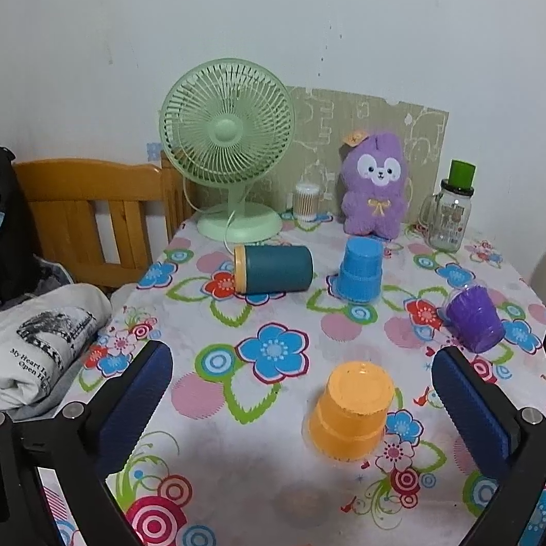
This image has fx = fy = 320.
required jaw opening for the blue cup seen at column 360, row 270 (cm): 6.1
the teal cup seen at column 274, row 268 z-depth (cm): 43.6
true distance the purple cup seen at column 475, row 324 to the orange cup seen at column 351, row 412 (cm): 24.0
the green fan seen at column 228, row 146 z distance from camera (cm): 46.1
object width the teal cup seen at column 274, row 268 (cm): 6.7
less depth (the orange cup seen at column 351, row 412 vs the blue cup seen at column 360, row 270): orange cup
